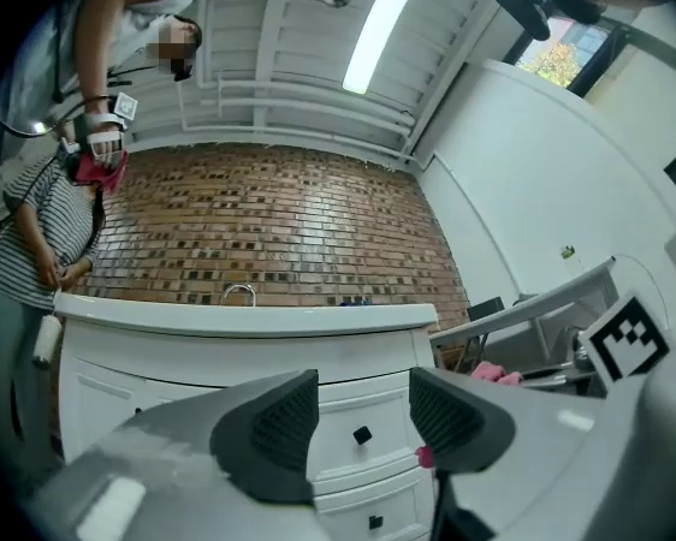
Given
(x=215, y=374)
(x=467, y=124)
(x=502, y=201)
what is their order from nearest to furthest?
(x=215, y=374) → (x=502, y=201) → (x=467, y=124)

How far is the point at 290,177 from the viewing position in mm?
1283

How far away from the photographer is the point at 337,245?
43.04 inches

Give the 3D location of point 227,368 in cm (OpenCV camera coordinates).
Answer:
(-21.2, 18.2, 29.6)

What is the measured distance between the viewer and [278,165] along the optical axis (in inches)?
51.93

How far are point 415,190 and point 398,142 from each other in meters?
0.671

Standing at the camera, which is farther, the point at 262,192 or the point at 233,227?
the point at 262,192

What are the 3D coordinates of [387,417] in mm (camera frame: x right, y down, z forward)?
(98, 312, 307)

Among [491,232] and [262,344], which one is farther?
[491,232]

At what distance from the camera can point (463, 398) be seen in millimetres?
57

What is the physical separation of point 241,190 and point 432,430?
140.7 centimetres

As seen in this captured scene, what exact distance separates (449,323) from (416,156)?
1895 millimetres

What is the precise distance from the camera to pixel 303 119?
4.884 ft

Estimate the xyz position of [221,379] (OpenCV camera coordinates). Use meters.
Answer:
(-0.223, 0.201, 0.285)

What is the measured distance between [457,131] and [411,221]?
101.3 centimetres

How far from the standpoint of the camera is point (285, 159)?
1378 mm

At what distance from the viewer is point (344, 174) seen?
145.9 cm

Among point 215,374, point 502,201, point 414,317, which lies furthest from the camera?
point 502,201

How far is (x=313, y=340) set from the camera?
0.354 m

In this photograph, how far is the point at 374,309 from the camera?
37.2cm

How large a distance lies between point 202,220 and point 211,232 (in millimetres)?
118

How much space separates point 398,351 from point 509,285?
3.557 feet

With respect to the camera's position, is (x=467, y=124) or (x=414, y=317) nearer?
(x=414, y=317)
